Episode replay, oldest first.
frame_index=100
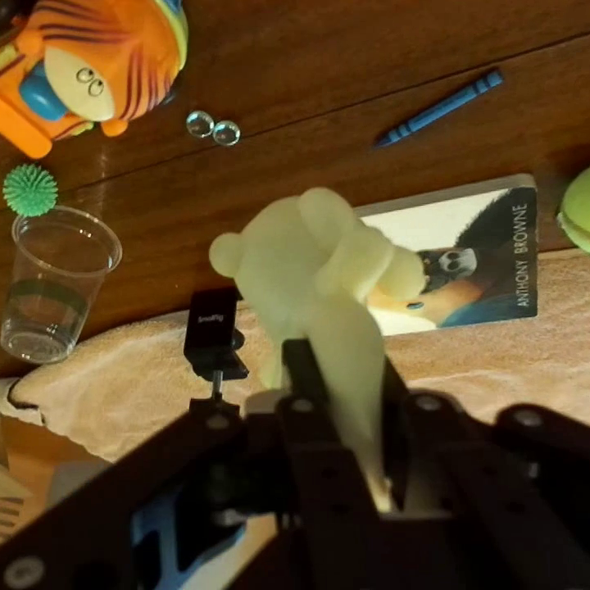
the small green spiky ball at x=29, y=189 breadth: 3.9 centimeters
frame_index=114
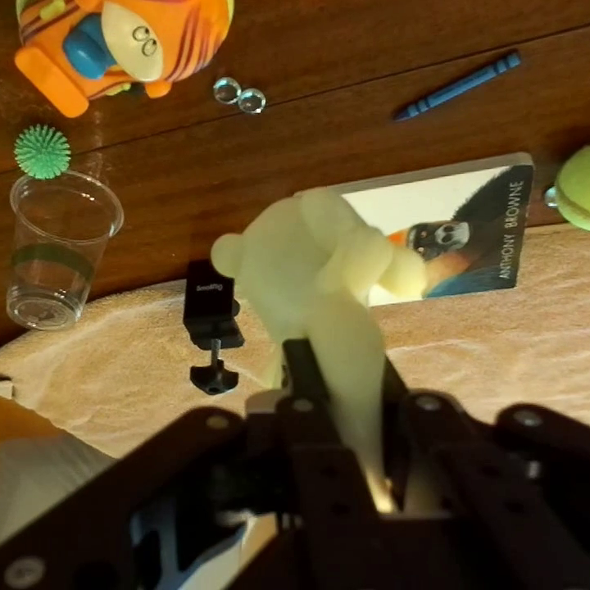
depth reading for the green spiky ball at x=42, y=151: 42.7 centimeters
